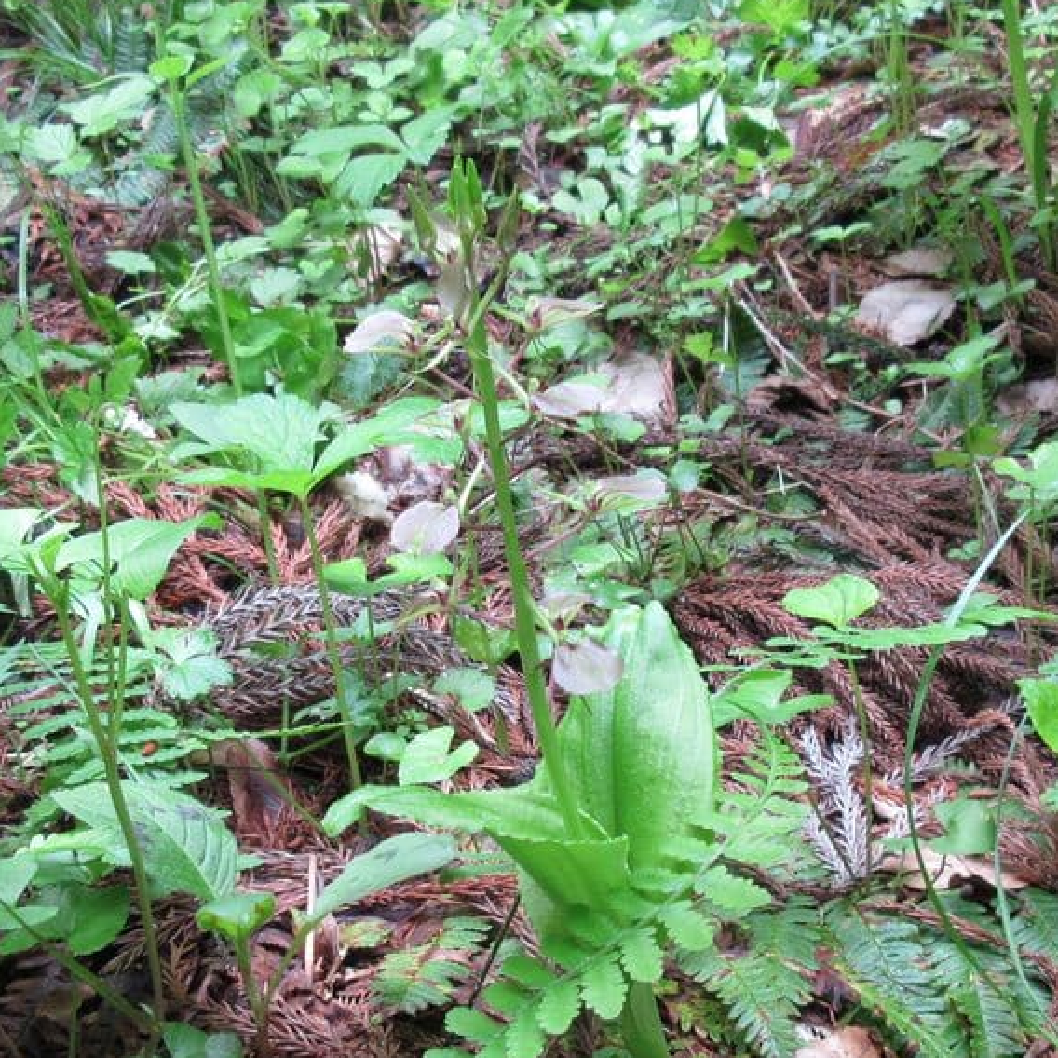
Width-wise, the large rounded leaf near (x=643, y=742) comes in at sixty-two millimetres.
The distance of the large rounded leaf near (x=643, y=742) from the plant stem near (x=518, y=569) is about ninety-three millimetres.
The large rounded leaf near (x=643, y=742) sits five hundred eighty-two millimetres from the camera.
